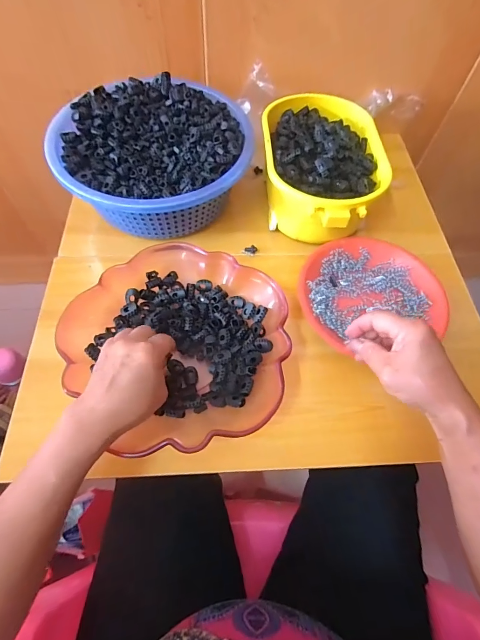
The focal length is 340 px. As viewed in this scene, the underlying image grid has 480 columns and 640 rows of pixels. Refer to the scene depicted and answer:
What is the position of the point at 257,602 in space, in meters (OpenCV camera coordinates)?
(0.019, 0.293, 0.351)

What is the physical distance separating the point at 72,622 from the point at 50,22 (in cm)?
79.9

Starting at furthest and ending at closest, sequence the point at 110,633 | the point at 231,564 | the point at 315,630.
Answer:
the point at 231,564, the point at 110,633, the point at 315,630

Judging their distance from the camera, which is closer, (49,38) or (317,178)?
(317,178)

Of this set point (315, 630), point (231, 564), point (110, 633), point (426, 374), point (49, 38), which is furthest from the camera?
point (49, 38)

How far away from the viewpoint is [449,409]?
0.924 feet

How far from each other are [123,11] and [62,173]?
0.268 m

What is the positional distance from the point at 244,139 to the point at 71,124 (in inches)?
9.75

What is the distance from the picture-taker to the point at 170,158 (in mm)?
468

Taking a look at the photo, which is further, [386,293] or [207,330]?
[386,293]

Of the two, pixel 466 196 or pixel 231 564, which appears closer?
pixel 231 564

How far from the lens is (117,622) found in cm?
39.1

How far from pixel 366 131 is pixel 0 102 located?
0.614 meters

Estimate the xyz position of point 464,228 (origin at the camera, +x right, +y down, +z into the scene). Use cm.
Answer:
(80.9, -33.1, 122.0)

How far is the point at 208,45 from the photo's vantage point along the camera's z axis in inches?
20.83

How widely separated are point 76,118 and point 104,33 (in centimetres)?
16.3

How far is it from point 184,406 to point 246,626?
0.706ft

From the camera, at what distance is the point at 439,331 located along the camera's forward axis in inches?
17.21

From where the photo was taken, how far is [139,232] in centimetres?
47.5

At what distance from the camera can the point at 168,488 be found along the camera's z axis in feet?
1.536

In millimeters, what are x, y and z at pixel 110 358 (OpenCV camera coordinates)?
(-117, 35, 304)

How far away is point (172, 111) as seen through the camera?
19.23 inches

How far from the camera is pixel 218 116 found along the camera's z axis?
1.594 feet
